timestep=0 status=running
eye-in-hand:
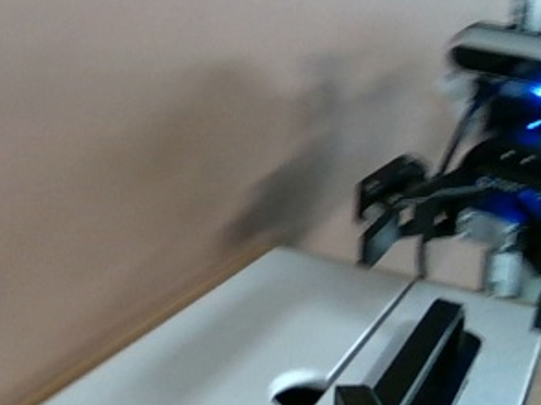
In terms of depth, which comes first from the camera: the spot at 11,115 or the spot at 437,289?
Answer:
spot at 11,115
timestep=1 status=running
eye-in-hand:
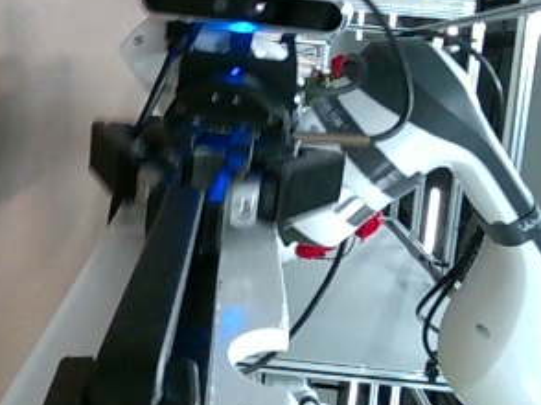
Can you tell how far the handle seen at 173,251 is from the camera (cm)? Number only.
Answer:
18.7
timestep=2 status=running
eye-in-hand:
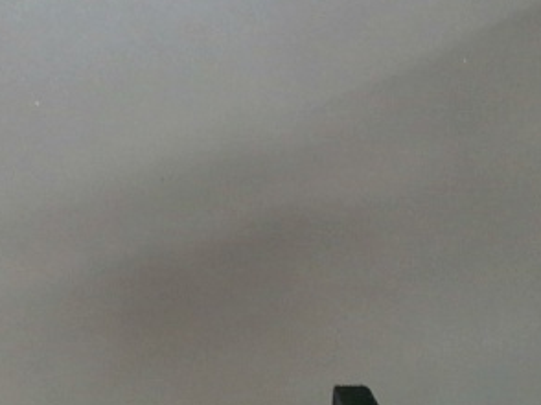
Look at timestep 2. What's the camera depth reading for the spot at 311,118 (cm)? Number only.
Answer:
53.2
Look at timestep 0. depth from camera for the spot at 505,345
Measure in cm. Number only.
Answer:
40.9
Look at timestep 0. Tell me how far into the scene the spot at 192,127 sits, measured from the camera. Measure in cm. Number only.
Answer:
42.3
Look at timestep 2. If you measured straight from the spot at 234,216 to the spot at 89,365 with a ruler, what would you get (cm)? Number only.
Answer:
16.6
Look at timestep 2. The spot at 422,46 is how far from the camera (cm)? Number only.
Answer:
52.7
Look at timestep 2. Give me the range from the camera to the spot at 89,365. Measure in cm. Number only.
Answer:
56.2
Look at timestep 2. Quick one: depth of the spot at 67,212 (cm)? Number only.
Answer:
52.8
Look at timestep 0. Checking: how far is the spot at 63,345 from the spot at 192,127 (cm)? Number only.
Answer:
14.8
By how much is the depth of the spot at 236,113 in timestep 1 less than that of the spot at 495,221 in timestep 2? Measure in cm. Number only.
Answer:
23.1
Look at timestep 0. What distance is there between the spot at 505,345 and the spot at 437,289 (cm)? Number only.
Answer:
7.4
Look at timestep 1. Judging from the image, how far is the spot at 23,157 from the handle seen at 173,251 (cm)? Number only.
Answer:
38.9
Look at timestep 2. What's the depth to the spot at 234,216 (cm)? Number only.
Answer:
54.5
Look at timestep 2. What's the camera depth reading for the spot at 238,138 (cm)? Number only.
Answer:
52.9
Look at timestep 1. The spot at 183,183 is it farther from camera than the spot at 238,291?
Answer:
yes
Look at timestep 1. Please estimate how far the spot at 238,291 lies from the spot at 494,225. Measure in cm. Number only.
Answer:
43.0
